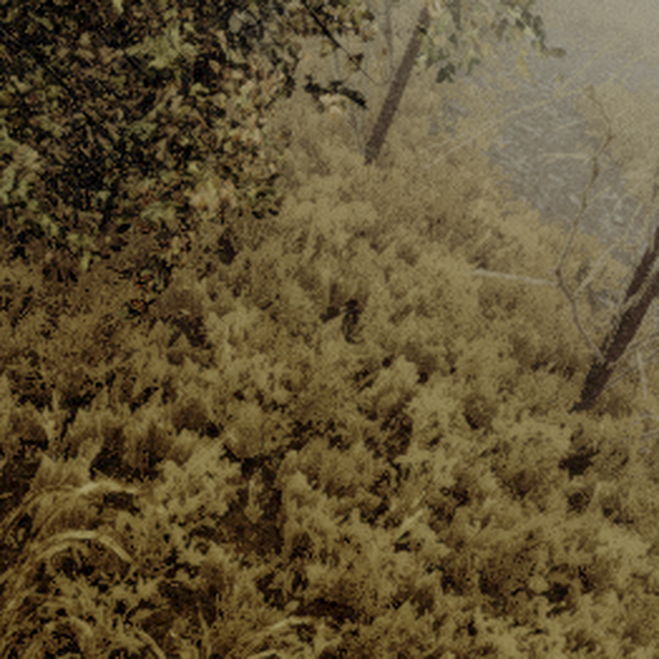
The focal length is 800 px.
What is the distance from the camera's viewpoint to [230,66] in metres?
5.23

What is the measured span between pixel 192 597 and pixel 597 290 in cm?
641

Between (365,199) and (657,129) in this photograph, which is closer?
(365,199)

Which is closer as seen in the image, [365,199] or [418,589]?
[418,589]

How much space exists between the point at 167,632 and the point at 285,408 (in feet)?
5.58

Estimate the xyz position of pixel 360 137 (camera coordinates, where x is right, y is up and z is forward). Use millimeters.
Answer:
(361, 1901, 8565)

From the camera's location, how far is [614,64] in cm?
1822

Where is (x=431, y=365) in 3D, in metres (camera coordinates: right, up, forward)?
(0.89, -0.34, 6.85)

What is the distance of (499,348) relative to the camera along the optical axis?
6678 millimetres

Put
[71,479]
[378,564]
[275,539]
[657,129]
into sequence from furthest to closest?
[657,129], [275,539], [71,479], [378,564]

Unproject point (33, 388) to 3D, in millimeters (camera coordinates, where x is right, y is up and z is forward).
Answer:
(-1795, -397, 5113)

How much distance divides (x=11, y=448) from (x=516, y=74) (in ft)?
40.3

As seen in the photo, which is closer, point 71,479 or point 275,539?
point 71,479

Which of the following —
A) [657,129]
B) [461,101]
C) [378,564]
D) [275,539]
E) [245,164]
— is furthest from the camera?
[657,129]

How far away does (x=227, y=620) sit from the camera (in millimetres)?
4379

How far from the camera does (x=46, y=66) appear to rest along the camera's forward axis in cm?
407

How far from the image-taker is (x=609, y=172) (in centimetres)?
1259

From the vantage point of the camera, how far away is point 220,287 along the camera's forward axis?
6.55 meters

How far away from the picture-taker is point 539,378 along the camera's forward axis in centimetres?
702

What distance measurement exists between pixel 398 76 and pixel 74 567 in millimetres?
5724

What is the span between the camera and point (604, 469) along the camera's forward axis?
6357mm

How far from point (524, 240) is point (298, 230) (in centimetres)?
258

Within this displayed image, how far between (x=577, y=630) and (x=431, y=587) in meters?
0.97
